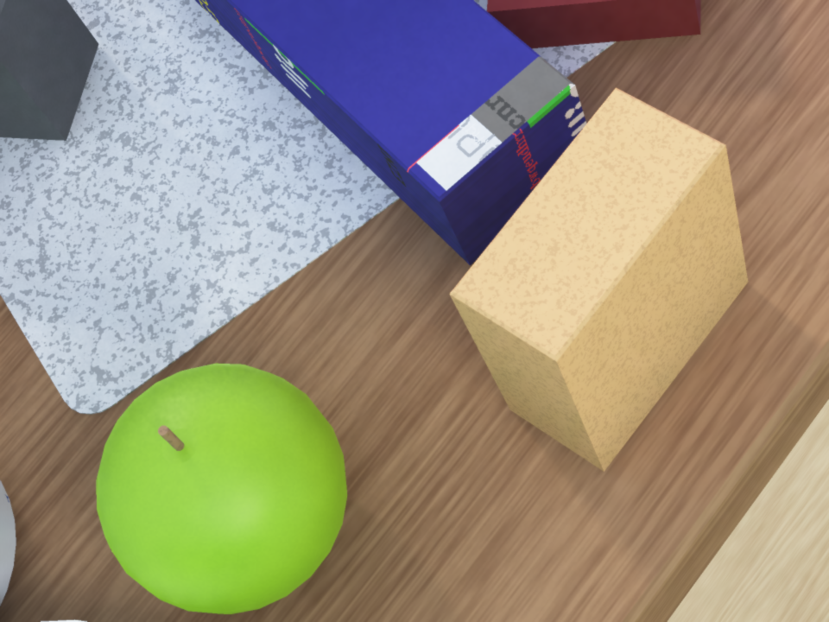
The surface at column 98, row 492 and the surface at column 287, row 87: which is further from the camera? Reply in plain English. The surface at column 287, row 87.
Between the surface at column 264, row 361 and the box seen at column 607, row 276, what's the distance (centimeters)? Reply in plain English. Roughly 13.0 cm.
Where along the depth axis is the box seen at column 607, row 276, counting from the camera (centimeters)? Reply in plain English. 36.0 cm.
